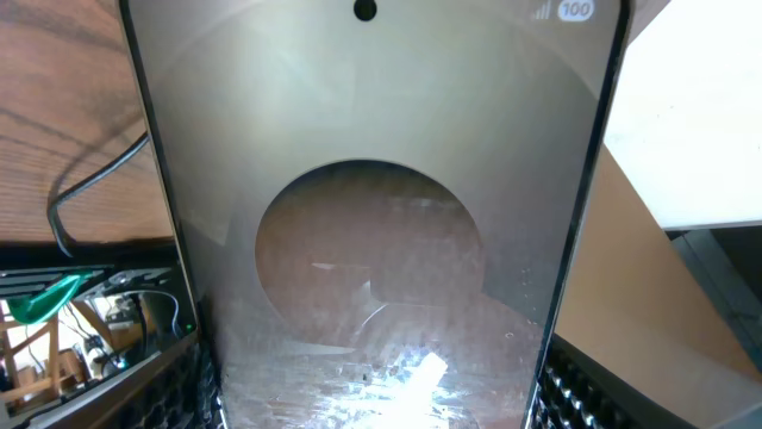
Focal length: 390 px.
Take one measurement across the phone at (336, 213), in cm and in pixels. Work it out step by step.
True span ≈ 7.9 cm
Endpoints: (170, 213), (582, 213)
Apparent span = 582 - 170 = 412 px
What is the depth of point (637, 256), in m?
0.875
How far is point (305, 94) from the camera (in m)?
0.066
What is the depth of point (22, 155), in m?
0.213
